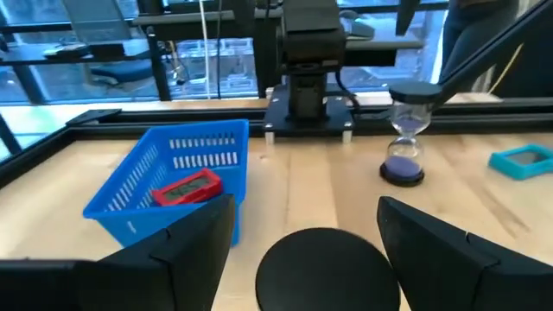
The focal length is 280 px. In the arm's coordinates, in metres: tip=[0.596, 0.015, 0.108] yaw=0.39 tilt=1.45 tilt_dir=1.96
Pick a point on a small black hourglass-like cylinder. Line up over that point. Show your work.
Small black hourglass-like cylinder: at (321, 264)
Where the gripper would land: (304, 224)
Error right in the picture ≈ 0.004 m
Error up in the picture ≈ -0.020 m
Picture right, in the arm's axes = (cos(yaw), sin(yaw)) = (cos(0.39), sin(0.39)) = (0.925, 0.380)
Picture up, in the arm's axes = (-sin(yaw), cos(yaw)) = (-0.380, 0.925)
Move = error right × picture right + error up × picture up = 0.004 × (0.925, 0.380) + (-0.020) × (-0.380, 0.925) = (0.011, -0.017) m
New position = tip + move = (0.596, 0.015) + (0.011, -0.017) = (0.607, -0.002) m
Length of the move = √(0.011² + (-0.017)²) = 0.02025 m
Lined up before moving (within 0.02 m)? 0.02025 ≥ 0.02, so no
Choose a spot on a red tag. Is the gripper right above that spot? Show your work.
Red tag: at (187, 187)
Where the gripper would land: (304, 224)
Error right in the picture ≈ -0.108 m
Error up in the picture ≈ 0.151 m
Picture right, in the arm's axes = (cos(yaw), sin(yaw)) = (cos(0.39), sin(0.39)) = (0.925, 0.380)
Picture up, in the arm's axes = (-sin(yaw), cos(yaw)) = (-0.380, 0.925)
Move = error right × picture right + error up × picture up = -0.108 × (0.925, 0.380) + 0.151 × (-0.380, 0.925) = (-0.157, 0.099) m
New position = tip + move = (0.596, 0.015) + (-0.157, 0.099) = (0.439, 0.114) m
Length of the move = √((-0.157)² + 0.099²) = 0.186 m
Lined up (within 0.02 m)? 0.186 ≥ 0.02, so no
